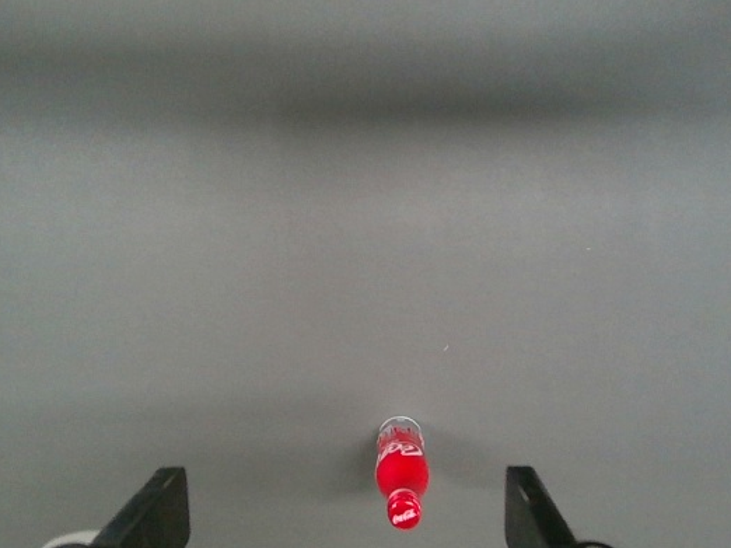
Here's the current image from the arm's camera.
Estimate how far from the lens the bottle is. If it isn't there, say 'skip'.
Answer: 54.7 cm
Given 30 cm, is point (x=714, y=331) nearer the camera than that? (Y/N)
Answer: N
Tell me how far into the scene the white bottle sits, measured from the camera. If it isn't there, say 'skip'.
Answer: skip
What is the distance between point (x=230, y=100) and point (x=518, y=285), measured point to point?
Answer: 38.1 cm
